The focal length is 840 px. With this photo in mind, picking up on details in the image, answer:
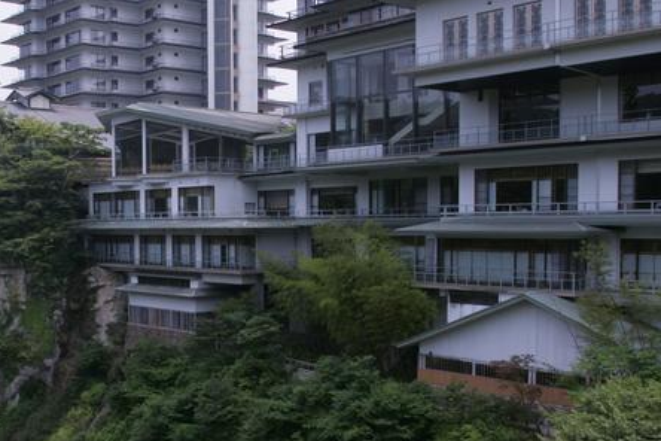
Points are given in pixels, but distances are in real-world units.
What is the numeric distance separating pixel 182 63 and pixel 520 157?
45950 mm

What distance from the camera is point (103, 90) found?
67130mm

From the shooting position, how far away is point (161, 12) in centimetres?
6714

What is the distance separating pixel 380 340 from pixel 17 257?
18.7m

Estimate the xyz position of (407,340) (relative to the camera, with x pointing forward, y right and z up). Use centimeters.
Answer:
(2396, 207, -338)

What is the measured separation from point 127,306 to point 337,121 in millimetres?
11780

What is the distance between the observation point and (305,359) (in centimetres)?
2645

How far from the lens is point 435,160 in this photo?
2948 cm

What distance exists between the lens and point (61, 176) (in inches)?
1495

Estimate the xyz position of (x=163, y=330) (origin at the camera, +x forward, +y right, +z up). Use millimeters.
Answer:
(33566, -6845, -4460)

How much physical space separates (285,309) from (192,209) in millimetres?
10065

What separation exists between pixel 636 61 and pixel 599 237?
5.08 meters

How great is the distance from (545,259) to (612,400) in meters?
12.5

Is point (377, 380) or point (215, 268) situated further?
point (215, 268)

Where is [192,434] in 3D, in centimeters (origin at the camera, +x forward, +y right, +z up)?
(2486, -418, -648)

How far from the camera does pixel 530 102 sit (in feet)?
92.6

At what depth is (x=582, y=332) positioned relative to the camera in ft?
66.2

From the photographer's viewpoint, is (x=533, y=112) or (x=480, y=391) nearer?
(x=480, y=391)

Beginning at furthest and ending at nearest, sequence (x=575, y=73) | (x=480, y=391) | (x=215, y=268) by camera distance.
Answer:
(x=215, y=268) → (x=575, y=73) → (x=480, y=391)

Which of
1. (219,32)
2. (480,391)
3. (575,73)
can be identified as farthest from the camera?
(219,32)

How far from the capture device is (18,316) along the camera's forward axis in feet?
117

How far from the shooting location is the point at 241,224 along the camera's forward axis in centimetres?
3171

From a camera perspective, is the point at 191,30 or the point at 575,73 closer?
the point at 575,73
